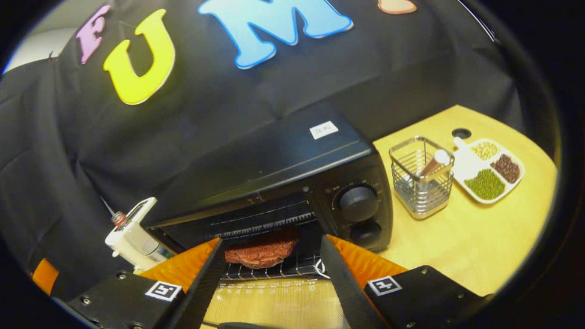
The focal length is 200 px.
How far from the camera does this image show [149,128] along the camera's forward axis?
49.0 cm

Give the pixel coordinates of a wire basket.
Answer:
(421, 182)

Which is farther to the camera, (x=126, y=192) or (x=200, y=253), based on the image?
(x=126, y=192)

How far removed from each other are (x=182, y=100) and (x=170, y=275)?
20.56 inches

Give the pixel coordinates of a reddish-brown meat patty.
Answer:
(260, 253)

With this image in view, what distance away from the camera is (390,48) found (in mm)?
383

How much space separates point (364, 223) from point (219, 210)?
5.84 inches

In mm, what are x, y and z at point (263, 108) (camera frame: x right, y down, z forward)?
(-71, -160, 465)

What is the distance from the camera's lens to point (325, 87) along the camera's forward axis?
0.439 metres

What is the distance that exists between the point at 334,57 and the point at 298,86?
0.421ft

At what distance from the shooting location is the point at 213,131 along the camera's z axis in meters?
0.502

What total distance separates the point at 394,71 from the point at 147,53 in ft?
2.340

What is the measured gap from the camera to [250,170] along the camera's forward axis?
200 millimetres

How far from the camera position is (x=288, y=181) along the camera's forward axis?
0.151 meters

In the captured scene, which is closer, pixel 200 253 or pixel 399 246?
pixel 200 253

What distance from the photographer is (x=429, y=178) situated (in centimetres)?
20.3

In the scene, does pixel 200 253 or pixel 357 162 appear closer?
pixel 200 253

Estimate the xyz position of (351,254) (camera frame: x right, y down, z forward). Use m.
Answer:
(0.041, 0.067, 0.110)

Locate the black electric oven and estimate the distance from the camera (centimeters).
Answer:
(266, 172), 18.0 centimeters

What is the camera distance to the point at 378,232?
0.616 ft
